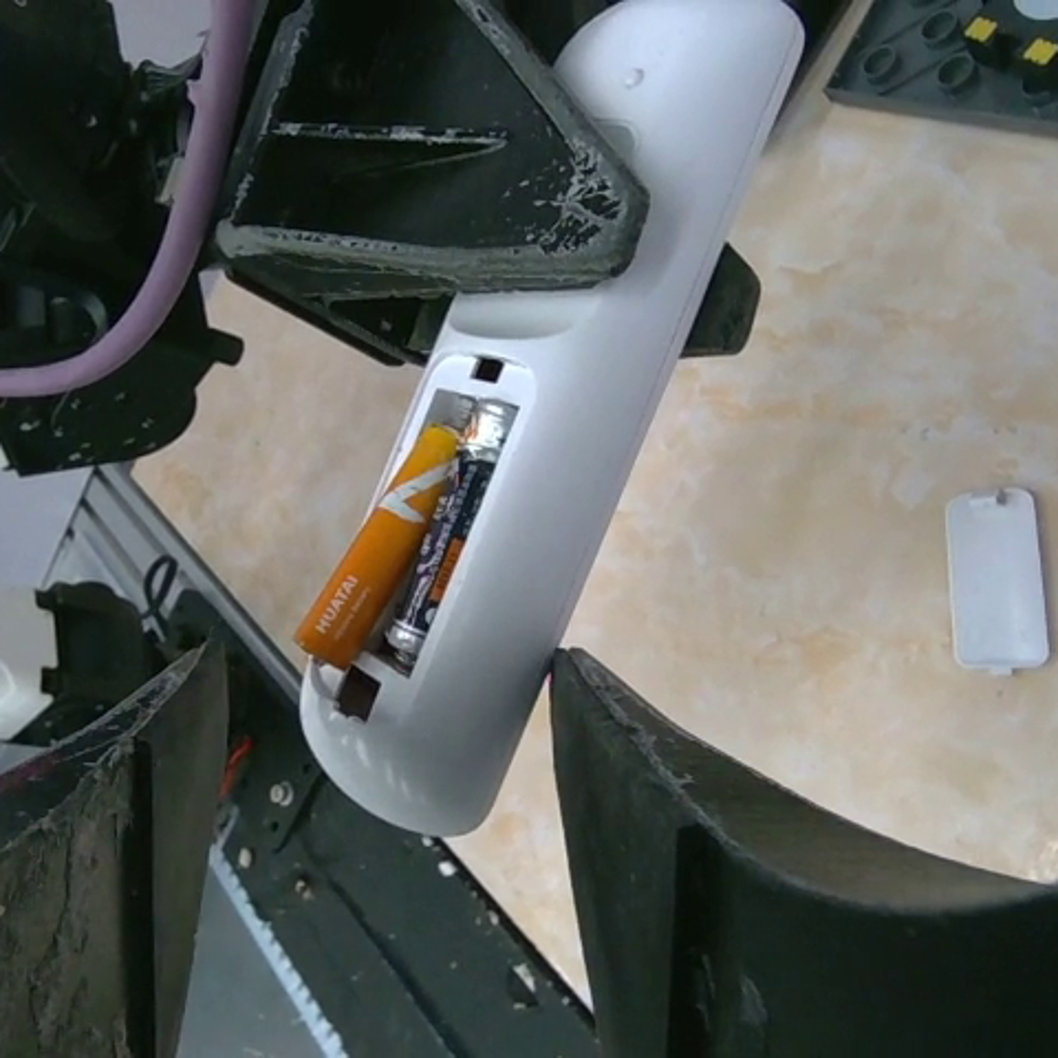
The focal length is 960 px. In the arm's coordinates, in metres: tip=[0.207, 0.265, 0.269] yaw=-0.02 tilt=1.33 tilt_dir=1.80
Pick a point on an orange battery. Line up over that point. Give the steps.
Orange battery: pixel (355, 596)
Going straight down, the gripper lands at: (388, 667)
Error right in the picture: about -0.003 m
Error up in the picture: about 0.012 m
Picture right, in the arm's axes = (cos(yaw), sin(yaw)) = (cos(-0.02), sin(-0.02)) = (1.000, -0.020)
Picture up, in the arm's axes = (-sin(yaw), cos(yaw)) = (0.020, 1.000)
Move = error right * picture right + error up * picture up = -0.003 * (1.000, -0.020) + 0.012 * (0.020, 1.000) = (-0.003, 0.012) m
Goal = tip + move = (0.207, 0.265) + (-0.003, 0.012) = (0.204, 0.277) m
Distance to move = sqrt((-0.003)^2 + 0.012^2) = 0.012 m
Lined up to begin with (within 0.02 m)? 0.012 < 0.02, so yes
